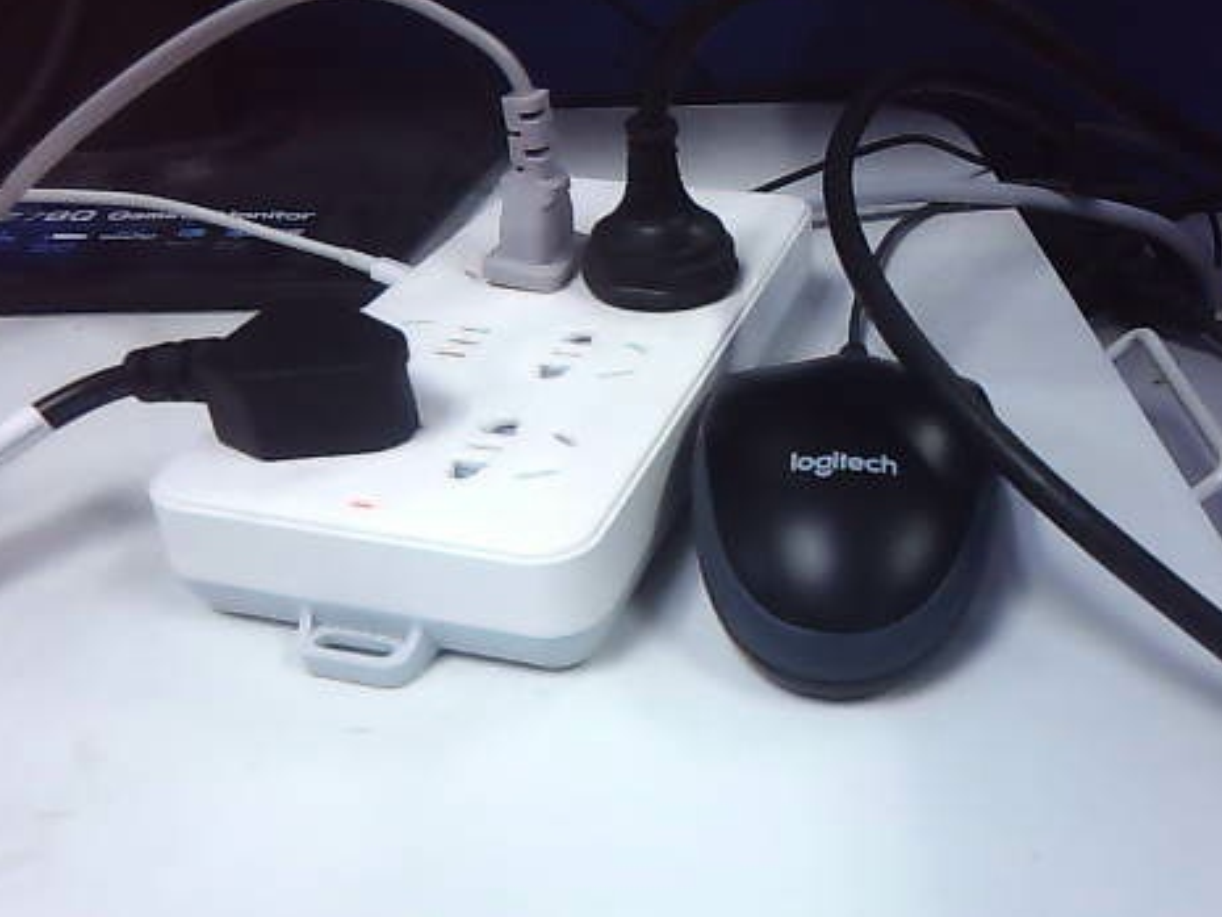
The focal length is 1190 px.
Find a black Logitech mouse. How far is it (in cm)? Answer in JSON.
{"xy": [839, 495], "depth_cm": 21.9}
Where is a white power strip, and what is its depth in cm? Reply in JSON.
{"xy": [495, 534], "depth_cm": 21.6}
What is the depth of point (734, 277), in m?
0.300
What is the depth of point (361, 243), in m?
0.384
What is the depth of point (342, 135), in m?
0.448
